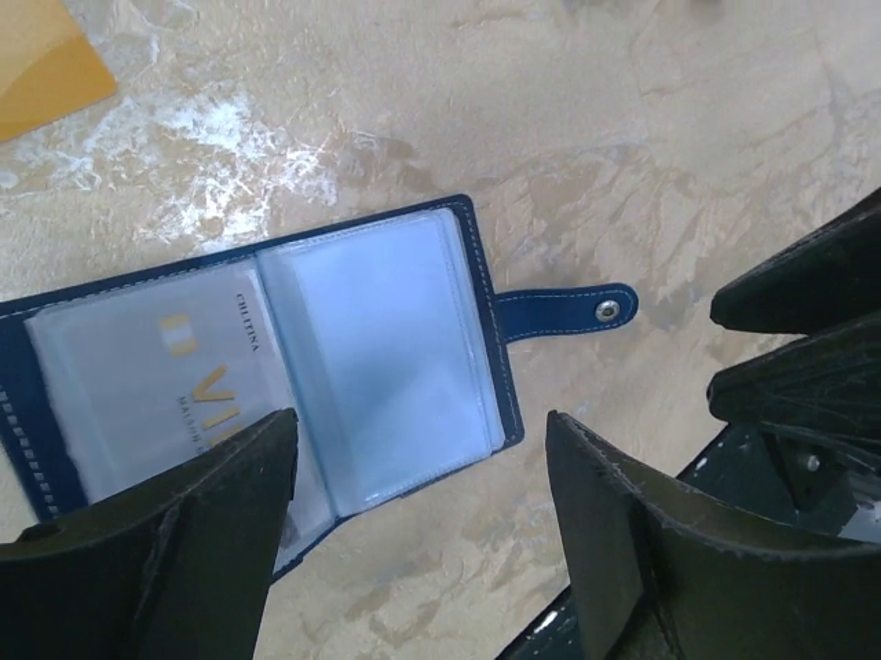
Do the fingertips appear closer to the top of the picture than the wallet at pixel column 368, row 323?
no
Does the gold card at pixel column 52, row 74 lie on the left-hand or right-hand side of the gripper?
left
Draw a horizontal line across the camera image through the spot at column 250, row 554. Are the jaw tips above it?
yes
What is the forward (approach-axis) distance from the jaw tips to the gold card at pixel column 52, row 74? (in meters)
0.071 m
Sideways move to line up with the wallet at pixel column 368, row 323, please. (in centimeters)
1.9 cm left
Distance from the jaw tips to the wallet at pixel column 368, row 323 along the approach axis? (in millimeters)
44 mm
